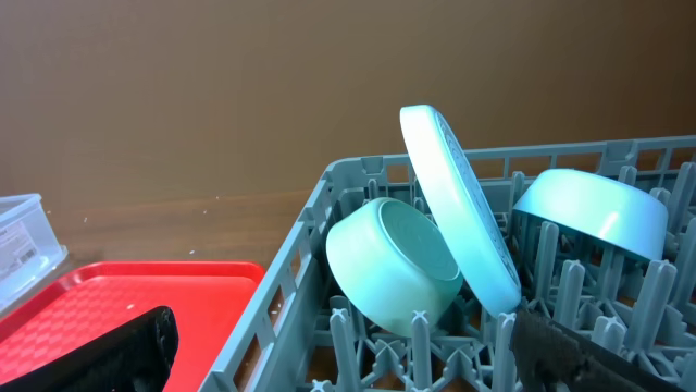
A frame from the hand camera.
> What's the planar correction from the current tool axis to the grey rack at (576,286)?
160 millimetres to the right / 88 millimetres down.
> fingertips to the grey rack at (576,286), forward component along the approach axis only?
124 millimetres.
